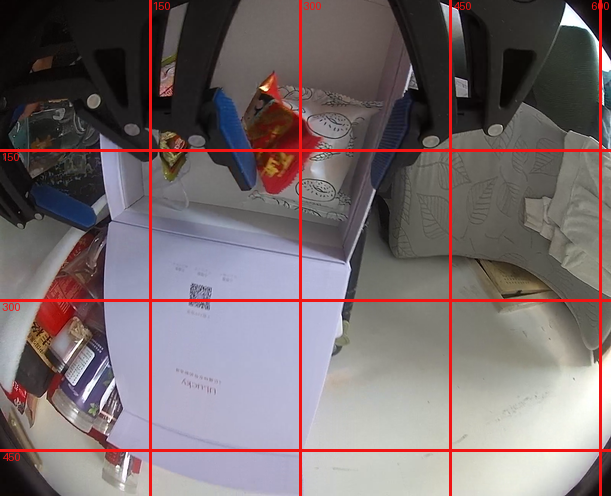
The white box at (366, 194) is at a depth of 15.4 cm.
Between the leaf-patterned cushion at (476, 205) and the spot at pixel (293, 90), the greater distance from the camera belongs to the leaf-patterned cushion at (476, 205).
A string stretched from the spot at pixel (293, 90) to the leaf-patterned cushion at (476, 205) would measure 56.6 cm.
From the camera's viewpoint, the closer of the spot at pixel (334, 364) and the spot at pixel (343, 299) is the spot at pixel (343, 299).
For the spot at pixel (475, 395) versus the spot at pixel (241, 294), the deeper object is the spot at pixel (475, 395).
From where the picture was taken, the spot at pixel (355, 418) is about 29.5 cm away.
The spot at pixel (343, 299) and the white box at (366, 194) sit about 8.3 cm from each other.
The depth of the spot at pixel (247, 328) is 17.3 cm.
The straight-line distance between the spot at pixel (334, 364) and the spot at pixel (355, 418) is 10.9 cm.
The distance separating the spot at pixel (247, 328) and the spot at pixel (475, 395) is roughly 43.3 cm.
